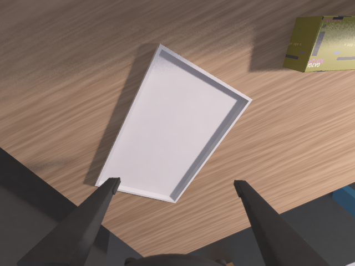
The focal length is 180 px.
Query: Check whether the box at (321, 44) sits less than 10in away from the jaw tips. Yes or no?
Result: yes
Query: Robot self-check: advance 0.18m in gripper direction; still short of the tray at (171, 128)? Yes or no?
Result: no
